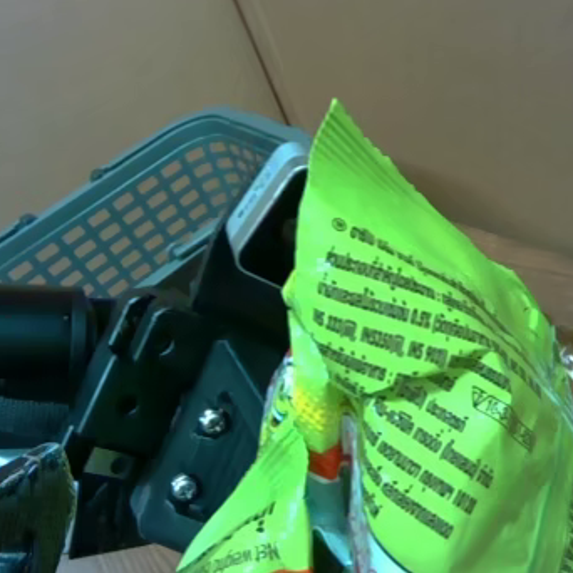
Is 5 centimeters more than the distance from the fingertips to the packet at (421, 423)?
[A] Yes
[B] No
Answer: [A] Yes
